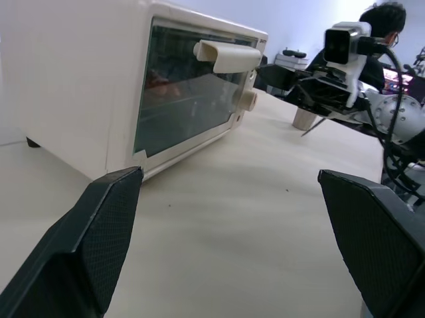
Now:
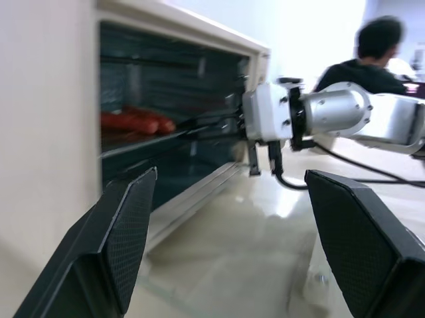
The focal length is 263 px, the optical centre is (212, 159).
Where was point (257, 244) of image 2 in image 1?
[240, 184]
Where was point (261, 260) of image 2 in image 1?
[241, 194]
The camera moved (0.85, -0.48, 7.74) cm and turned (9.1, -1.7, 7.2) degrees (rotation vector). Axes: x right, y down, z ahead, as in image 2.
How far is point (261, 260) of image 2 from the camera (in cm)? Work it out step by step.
Match in image 1: (241, 194)
Lens distortion: small
With the camera's turn undone = (241, 194) rotated by (-9.1, 1.7, -7.2) degrees = (257, 233)
Parallax in y = 233 − 260 = -27 px
Pixels from centre = 233 − 159 = 74 px
Depth = (focal length × move down − pixels from centre × move ahead) / parallax = (263 × (-0.48) − 74 × 7.74) / (-27) = (-126.24 − 572.76) / (-27) = -699 / (-27) = 25.9 cm
